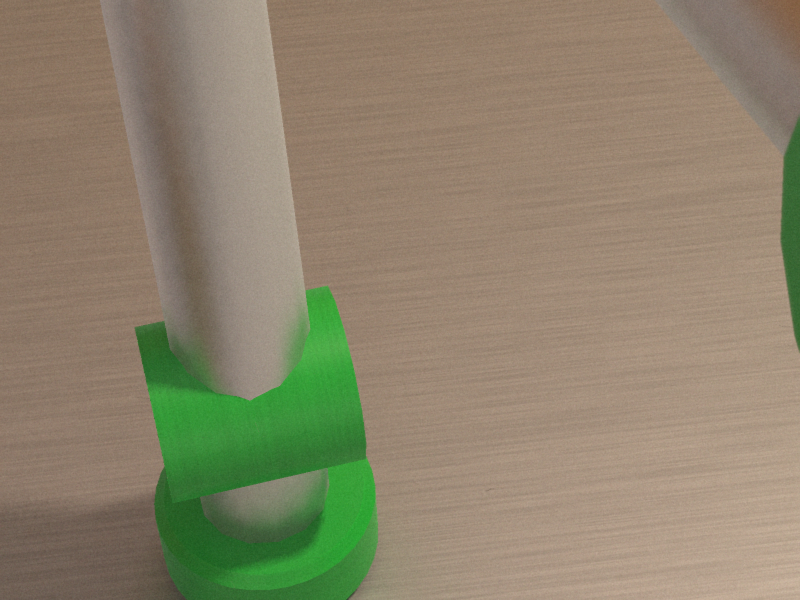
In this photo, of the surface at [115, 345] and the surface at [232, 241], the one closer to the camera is the surface at [232, 241].
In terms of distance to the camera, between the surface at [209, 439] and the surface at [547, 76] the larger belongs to the surface at [547, 76].
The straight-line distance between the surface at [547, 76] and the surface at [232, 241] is 13.3 in.
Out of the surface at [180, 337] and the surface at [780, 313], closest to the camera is the surface at [180, 337].
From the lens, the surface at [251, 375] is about 24.1 in away.
